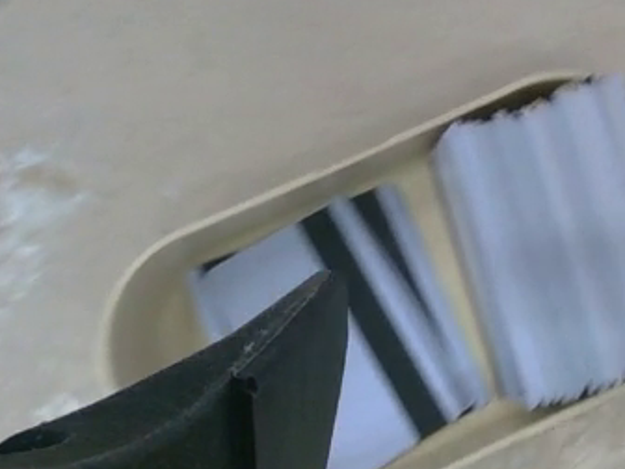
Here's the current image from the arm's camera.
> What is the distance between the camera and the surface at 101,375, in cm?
Somewhere near 29.6 cm.
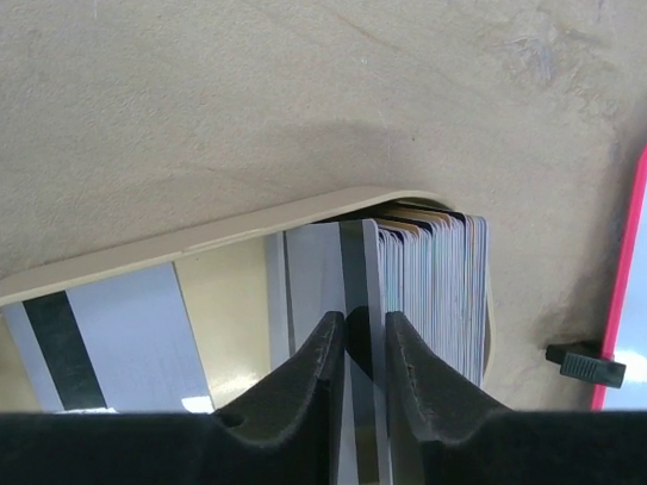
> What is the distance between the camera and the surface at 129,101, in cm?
Somewhere near 18.2 cm.
